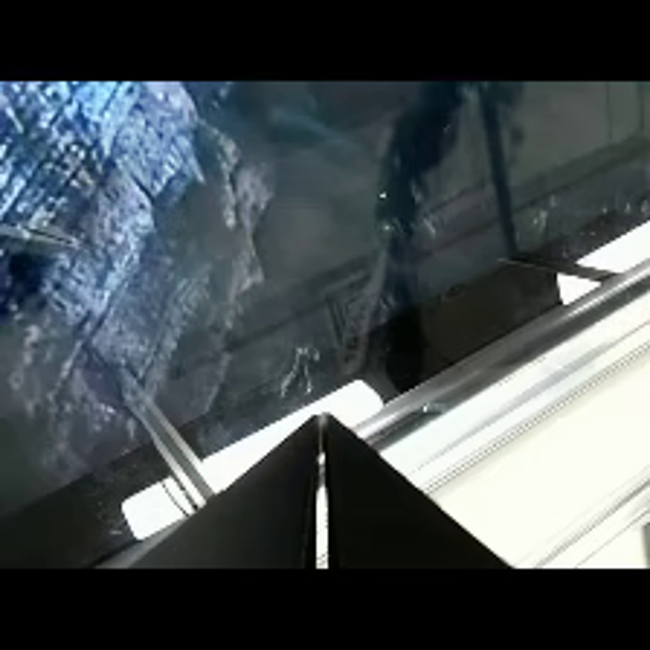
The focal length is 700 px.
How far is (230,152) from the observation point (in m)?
0.300

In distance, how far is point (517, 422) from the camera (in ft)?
1.396

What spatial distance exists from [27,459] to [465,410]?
23.6 centimetres

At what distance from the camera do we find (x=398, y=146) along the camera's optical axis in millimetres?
337

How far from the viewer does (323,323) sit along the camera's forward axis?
34.4cm

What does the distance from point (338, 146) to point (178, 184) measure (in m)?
0.078

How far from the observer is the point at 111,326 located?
29.7 centimetres

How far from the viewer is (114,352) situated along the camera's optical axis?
0.301 m

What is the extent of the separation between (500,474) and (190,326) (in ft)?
0.745

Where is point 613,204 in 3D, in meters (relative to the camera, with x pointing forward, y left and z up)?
(0.416, -0.186, 0.079)

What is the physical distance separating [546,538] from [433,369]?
0.170m

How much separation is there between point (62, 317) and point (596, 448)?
357 mm

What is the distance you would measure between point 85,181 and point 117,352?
7.3cm

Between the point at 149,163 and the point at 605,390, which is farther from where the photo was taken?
the point at 605,390

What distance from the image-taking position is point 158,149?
0.938 ft

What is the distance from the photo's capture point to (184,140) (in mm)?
290

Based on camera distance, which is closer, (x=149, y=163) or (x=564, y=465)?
(x=149, y=163)

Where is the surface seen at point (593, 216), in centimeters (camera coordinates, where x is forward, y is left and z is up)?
(41.1, -17.1, 7.1)

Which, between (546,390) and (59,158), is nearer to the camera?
(59,158)

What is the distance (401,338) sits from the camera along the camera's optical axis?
0.368 m

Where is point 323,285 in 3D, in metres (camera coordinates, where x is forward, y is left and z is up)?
(0.339, -0.010, 0.025)
